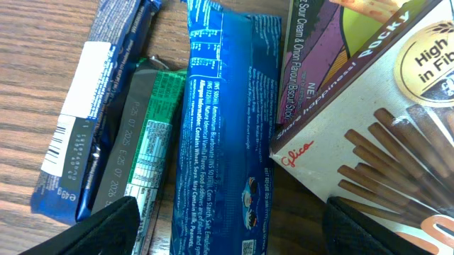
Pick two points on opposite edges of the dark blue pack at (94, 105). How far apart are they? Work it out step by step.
True size ≈ 2.9 cm
Opposite edges: (66, 96), (120, 114)
Size in the image = sqrt((120 - 66)^2 + (114 - 96)^2) = 57 px
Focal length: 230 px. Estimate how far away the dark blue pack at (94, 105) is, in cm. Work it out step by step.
Distance = focal length * true size / size in the image = 230 * 2.9 / 57 = 11.7 cm
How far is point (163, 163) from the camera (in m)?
0.118
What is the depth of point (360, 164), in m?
0.078
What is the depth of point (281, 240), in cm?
12.8
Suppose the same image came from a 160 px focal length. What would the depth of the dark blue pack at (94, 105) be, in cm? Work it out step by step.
Distance = focal length * true size / size in the image = 160 * 2.9 / 57 = 8.1 cm
